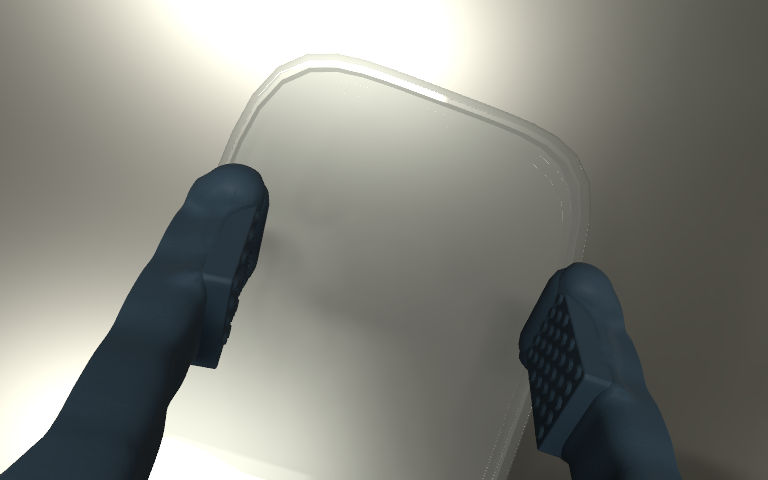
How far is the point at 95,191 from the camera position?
0.17m

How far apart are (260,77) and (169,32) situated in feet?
0.10

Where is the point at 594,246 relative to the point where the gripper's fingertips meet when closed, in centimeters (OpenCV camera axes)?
(6.4, -0.5, 4.4)

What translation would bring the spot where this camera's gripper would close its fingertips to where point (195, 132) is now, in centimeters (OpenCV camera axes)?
(-6.1, -3.9, 3.2)

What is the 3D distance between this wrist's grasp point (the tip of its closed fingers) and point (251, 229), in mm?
39

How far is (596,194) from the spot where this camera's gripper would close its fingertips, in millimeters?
80

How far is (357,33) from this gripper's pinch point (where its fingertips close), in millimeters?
78

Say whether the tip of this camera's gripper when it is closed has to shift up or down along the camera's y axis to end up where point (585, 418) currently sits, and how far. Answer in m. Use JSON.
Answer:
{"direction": "down", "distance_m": 0.027}

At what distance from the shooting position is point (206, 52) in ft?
0.54

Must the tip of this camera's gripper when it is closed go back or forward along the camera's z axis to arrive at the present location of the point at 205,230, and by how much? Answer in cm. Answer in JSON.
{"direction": "back", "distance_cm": 2.9}

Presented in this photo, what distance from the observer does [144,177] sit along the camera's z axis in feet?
0.55

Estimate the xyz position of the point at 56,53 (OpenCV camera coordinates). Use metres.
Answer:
(-0.096, -0.055, 0.162)

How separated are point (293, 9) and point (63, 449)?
14.0cm

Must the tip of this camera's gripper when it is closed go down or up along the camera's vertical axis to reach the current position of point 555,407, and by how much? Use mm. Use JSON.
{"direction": "down", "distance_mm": 26}

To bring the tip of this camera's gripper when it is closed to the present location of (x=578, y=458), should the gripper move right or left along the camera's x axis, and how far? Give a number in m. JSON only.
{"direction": "right", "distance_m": 0.032}

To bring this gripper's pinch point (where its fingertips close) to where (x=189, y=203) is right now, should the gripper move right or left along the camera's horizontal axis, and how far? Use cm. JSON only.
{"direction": "left", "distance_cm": 4.4}

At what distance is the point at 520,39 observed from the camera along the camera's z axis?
0.568 feet

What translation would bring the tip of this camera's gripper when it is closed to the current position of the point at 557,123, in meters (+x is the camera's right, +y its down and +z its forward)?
(0.051, -0.044, 0.040)

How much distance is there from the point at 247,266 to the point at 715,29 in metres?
0.17

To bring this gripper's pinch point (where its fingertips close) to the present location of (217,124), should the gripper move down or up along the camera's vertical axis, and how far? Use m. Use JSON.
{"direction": "up", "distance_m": 0.042}
